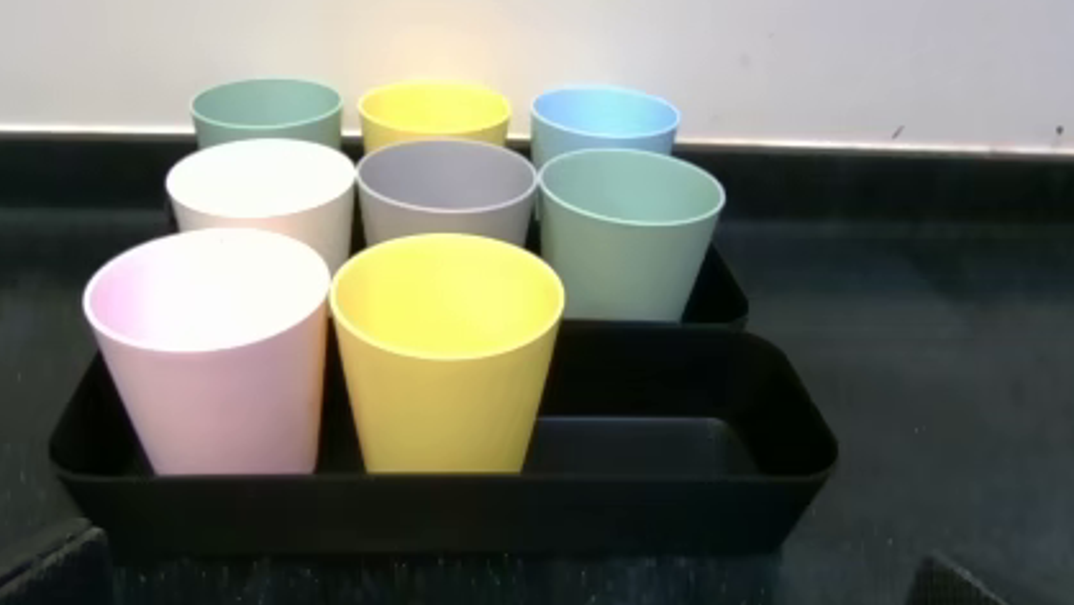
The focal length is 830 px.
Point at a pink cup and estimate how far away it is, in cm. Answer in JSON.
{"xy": [206, 303], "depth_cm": 28.7}
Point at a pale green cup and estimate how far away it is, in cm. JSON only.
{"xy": [603, 232], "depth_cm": 30.9}
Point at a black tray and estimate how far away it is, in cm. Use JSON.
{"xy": [683, 442], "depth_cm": 33.6}
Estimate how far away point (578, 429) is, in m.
0.34
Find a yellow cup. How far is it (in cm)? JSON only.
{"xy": [444, 301], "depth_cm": 29.8}
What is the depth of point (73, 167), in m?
0.46
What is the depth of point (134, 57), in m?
0.45
